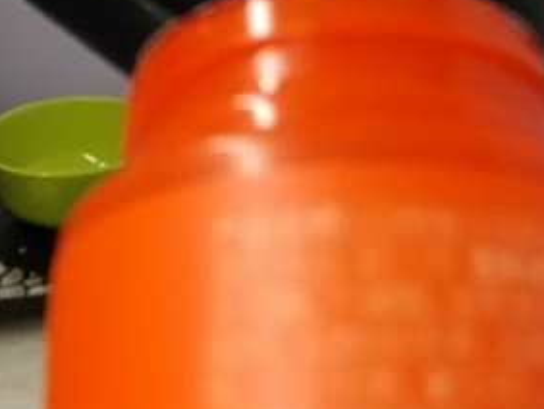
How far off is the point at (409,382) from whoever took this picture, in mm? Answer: approximately 56 millimeters
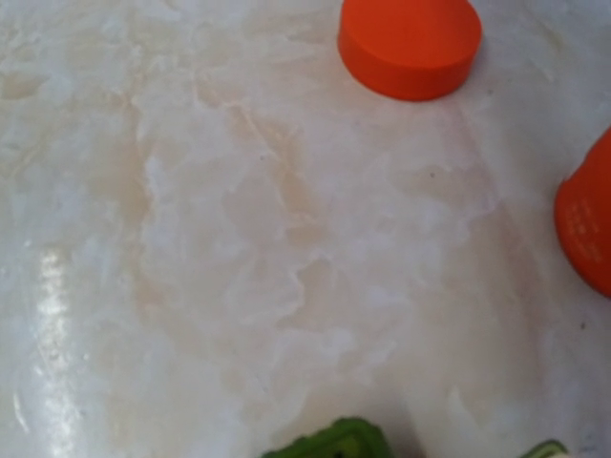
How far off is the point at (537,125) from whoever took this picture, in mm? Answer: approximately 167 millimeters
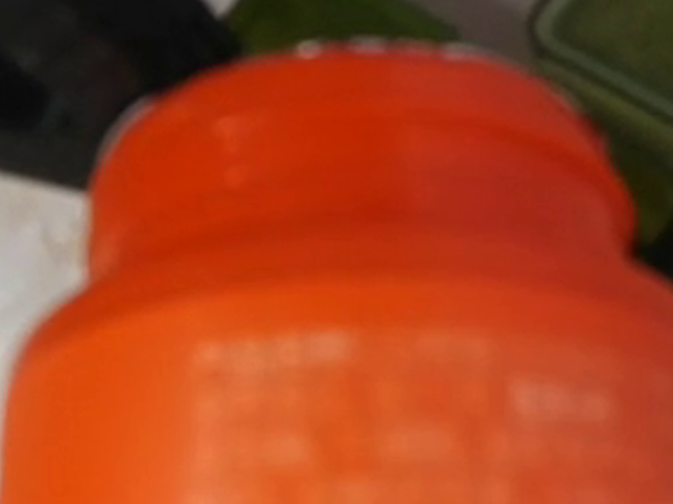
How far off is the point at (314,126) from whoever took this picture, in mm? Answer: approximately 74 millimeters
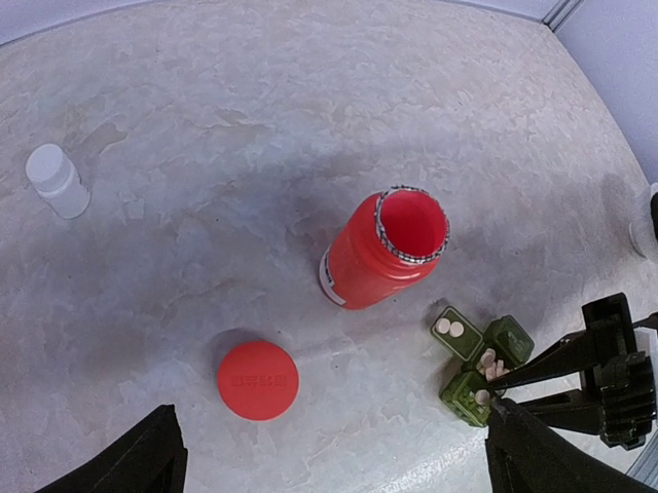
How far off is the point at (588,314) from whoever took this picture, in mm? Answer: approximately 185 millimeters
